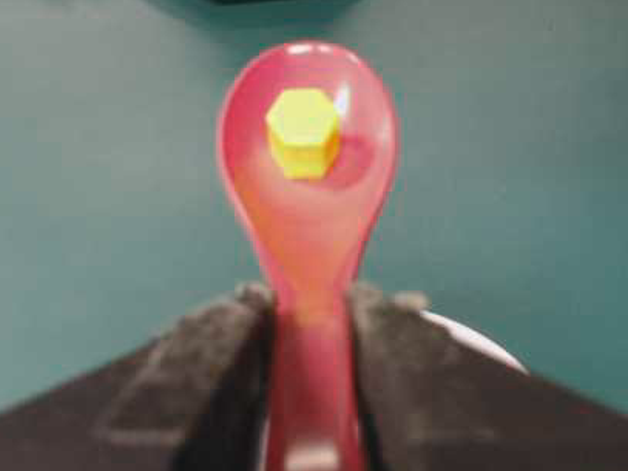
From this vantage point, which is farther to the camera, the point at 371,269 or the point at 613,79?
the point at 613,79

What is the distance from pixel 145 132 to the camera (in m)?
0.53

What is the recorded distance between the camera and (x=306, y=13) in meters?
0.59

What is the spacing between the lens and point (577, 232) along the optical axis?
0.47 meters

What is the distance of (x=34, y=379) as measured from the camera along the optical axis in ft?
1.41

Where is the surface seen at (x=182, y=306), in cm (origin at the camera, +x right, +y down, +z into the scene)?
(-5.9, 3.2, 45.2)

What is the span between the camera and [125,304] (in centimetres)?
45.5

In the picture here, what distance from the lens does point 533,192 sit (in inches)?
19.12

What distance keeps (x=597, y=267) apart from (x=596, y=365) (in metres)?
0.05

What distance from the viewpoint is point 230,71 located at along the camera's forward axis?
56.0cm

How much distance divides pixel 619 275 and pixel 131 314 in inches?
8.65

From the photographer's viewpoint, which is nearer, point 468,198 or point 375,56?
point 468,198

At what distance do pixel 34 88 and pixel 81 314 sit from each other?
0.546ft

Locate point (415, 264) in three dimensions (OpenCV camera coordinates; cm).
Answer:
(4.7, 1.3, 46.0)

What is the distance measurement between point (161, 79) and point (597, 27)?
0.807ft

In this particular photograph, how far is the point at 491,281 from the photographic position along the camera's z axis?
45.1 cm
